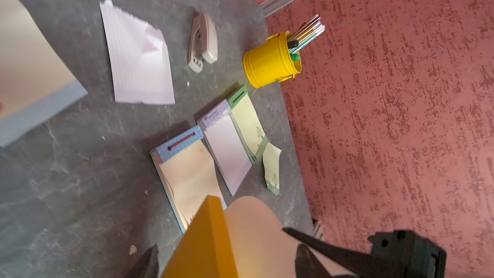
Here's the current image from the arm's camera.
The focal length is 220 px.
Query: Figure out whether the small beige stapler lies left or right of the hand. Format: JSON
Result: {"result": "left"}
Query: How far is it, along the gripper's heading, from the fingertips to the small beige stapler in centimeters? Format: JSON
Result: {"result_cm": 36.7}
Query: in gripper frame, up/down to the small beige stapler in centimeters? Format: JSON Positive means down.
Result: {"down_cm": -6.1}
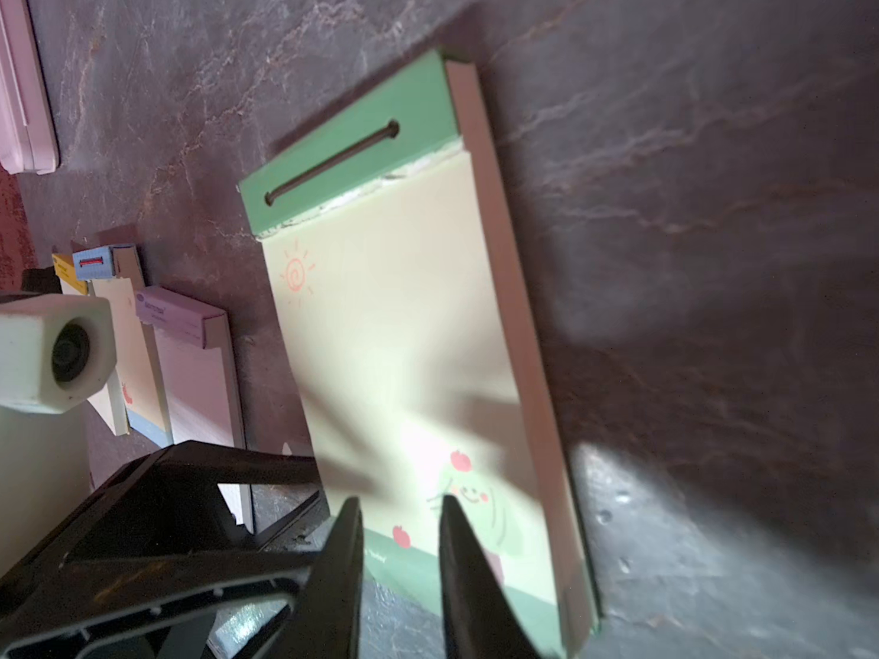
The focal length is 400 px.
Query: Figure out whether the orange sun doodle lies left or right of the hand. Format: JSON
Result: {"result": "left"}
Query: How far is it, along the gripper's heading, from the fingertips to the green strip at (411, 98) in centimeters? Format: JSON
Result: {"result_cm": 3.9}
Query: in gripper frame, up/down to the green strip at (411, 98) in centimeters? Format: JSON Count down as positive.
Result: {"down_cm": -8.5}
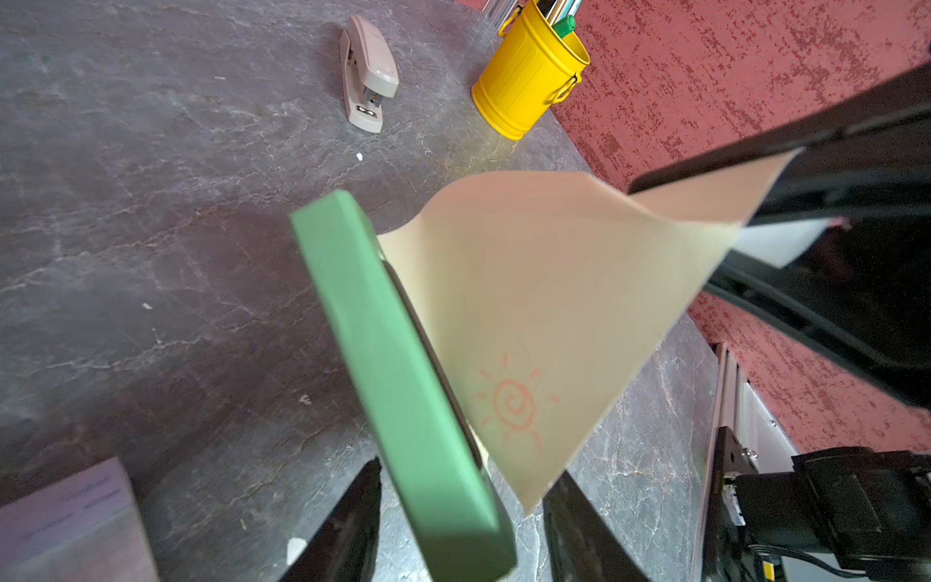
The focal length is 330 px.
Query: Figure out whether the beige stapler lies left or right of the hand. Format: JSON
Result: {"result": "left"}
Query: How far is it, along the gripper's heading, from the fingertips to the beige stapler in centimeters? Format: JSON
Result: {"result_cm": 23.2}
Query: in gripper frame, up/down to the beige stapler in centimeters? Format: JSON Positive means down.
Result: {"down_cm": -11.4}
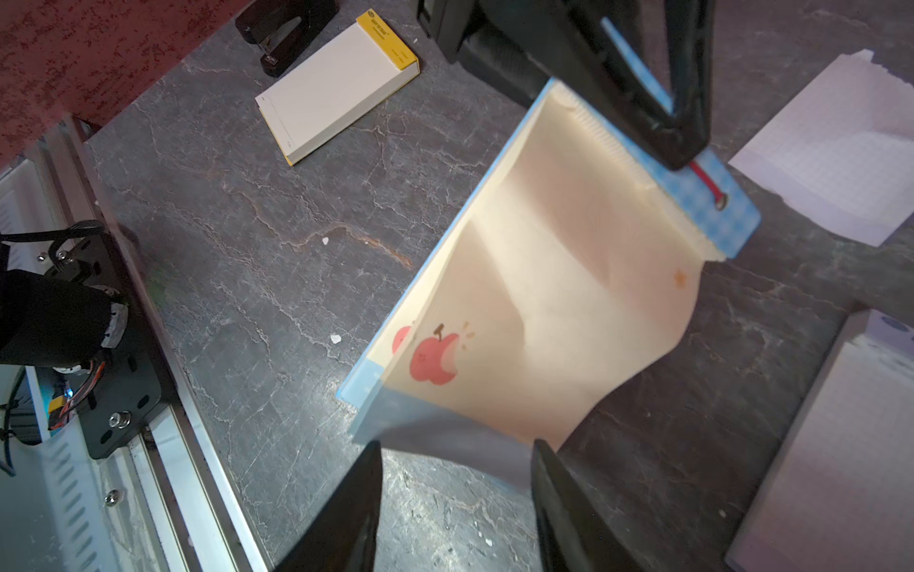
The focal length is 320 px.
Query: Figure out whether the black stapler at (277, 25) lies left or right of the hand. Format: JSON
Result: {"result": "left"}
Query: How far is it, along the gripper's heading, from the fingertips to the black stapler at (277, 25) in centimeters? Format: JSON
Result: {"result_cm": 33.4}
Query: in gripper frame, up/down to the black stapler at (277, 25) in centimeters? Format: JSON Use signs: + is down.
Result: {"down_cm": -15.9}
